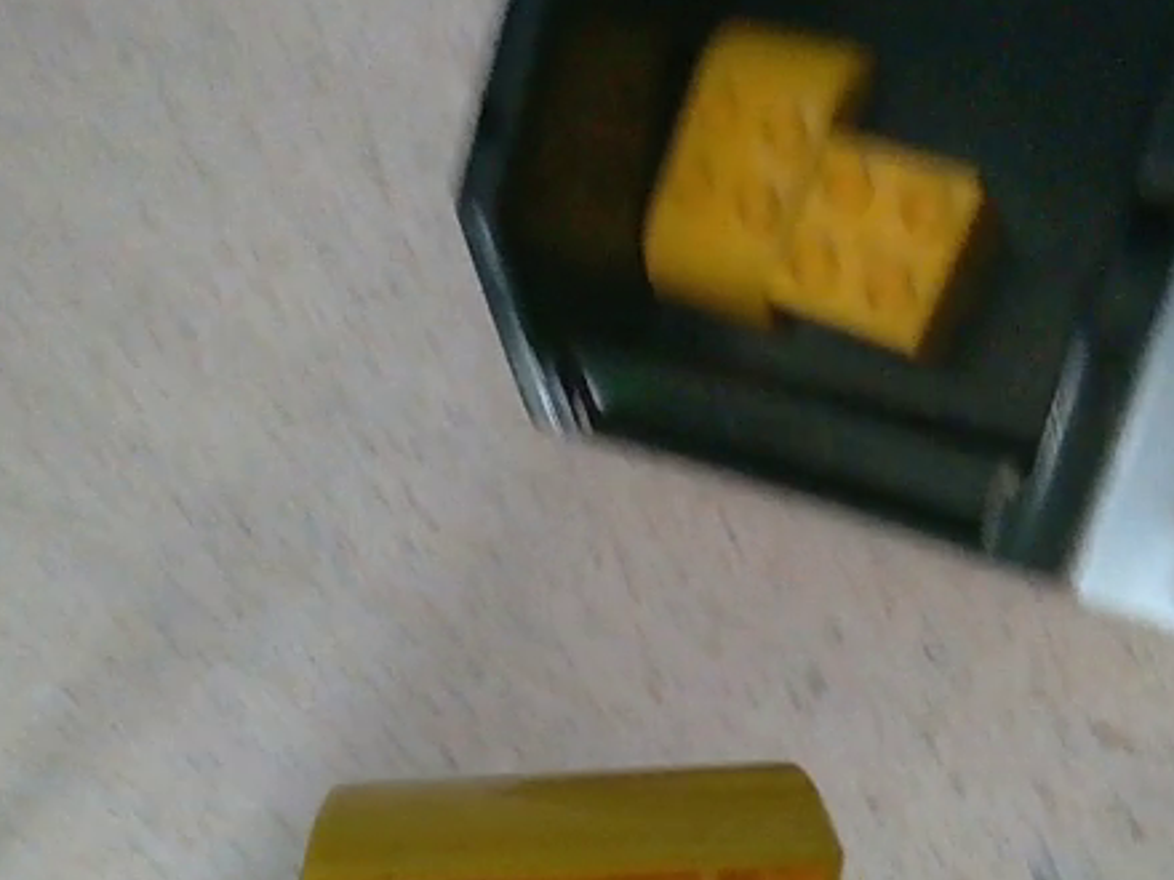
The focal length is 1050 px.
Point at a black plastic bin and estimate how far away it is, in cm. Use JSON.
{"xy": [1060, 44], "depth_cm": 21.4}
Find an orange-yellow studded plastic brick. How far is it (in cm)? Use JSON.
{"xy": [889, 230], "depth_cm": 19.5}
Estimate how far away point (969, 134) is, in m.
0.22
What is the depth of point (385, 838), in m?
0.07
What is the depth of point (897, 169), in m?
0.19
